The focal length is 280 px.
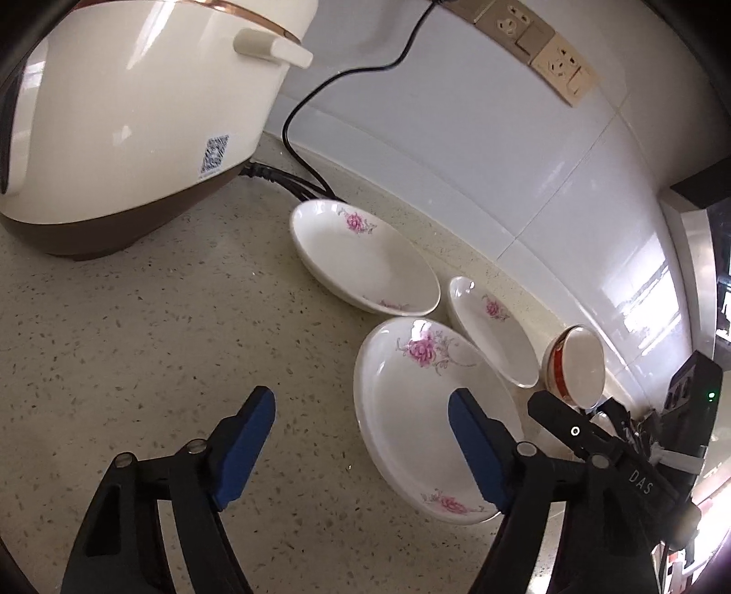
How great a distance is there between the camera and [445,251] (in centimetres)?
36.1

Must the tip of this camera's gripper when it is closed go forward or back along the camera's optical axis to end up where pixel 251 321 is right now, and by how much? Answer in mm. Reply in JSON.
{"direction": "forward", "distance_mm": 22}

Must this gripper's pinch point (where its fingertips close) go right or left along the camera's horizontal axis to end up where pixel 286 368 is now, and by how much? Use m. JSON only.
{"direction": "left", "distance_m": 0.040}

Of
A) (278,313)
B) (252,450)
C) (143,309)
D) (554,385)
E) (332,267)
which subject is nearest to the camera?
(252,450)

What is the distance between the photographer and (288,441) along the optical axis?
0.399 ft

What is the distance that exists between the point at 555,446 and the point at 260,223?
370 millimetres

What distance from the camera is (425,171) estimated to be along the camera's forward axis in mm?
304

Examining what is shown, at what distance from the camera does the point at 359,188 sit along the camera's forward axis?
1.049 feet

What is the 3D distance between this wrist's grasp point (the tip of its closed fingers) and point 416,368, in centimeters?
6.8

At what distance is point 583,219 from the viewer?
0.294 metres

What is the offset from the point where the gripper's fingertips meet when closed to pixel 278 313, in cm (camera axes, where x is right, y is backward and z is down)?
(-5.1, -3.6, -3.5)

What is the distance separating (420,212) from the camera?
1.101 feet

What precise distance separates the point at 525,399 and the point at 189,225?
0.345 m

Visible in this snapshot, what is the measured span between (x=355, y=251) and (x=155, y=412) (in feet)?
0.676

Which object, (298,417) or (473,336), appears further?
(473,336)

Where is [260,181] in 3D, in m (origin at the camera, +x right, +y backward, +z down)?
(-0.103, -0.250, -0.136)

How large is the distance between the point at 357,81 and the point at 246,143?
16.9 cm

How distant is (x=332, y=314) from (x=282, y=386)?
6.6 centimetres

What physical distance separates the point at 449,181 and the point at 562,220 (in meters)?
0.181

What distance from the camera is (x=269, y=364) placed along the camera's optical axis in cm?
14.2

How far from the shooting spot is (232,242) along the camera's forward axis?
0.181 metres

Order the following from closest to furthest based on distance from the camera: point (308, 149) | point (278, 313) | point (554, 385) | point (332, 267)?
point (278, 313), point (332, 267), point (554, 385), point (308, 149)

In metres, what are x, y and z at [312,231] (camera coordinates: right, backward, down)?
(-0.041, -0.229, -0.070)

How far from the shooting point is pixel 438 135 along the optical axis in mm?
270

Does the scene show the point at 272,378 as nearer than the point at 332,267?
Yes

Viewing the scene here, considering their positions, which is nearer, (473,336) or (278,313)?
(278,313)

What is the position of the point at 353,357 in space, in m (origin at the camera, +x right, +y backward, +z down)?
(-0.005, -0.176, 0.027)
